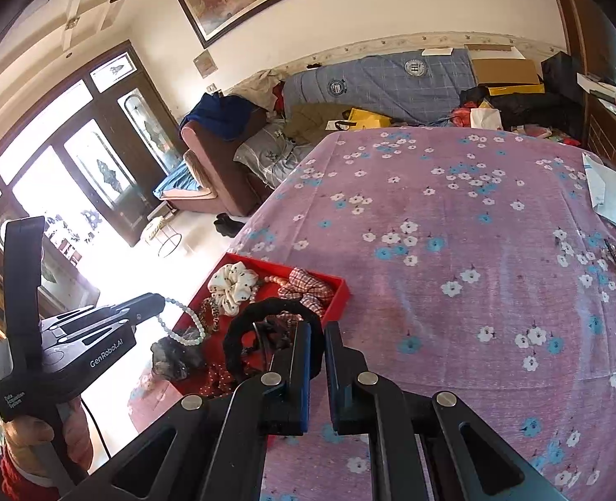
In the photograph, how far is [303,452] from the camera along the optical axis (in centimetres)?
21.2

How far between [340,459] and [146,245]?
10.777 ft

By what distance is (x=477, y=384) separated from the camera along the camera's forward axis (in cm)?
19.4

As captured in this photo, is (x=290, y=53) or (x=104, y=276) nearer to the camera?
(x=290, y=53)

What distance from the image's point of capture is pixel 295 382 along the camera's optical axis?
7.5 centimetres

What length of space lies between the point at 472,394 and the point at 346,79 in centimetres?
183.1

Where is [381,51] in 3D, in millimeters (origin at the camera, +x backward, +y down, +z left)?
(-1340, -1411, -501)

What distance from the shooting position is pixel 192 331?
1.085 ft

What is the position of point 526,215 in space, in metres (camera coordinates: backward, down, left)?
(-0.295, -0.061, -0.350)

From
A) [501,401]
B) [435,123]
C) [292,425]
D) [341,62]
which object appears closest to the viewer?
[292,425]

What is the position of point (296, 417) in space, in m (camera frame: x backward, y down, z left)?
(-0.061, 0.047, 0.004)

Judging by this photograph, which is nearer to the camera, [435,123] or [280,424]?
[280,424]

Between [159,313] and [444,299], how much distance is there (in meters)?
0.313

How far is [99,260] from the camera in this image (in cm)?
281.7

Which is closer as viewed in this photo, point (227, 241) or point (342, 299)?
point (342, 299)

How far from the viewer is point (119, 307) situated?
16.6 cm

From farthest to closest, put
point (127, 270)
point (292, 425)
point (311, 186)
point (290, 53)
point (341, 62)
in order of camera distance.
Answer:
point (127, 270)
point (290, 53)
point (341, 62)
point (311, 186)
point (292, 425)

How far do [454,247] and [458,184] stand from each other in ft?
0.509

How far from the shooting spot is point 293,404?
0.066m

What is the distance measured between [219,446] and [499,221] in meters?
0.426

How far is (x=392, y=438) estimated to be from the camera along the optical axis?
1.79 inches

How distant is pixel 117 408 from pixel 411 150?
2.277 meters

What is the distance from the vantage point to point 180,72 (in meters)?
2.346
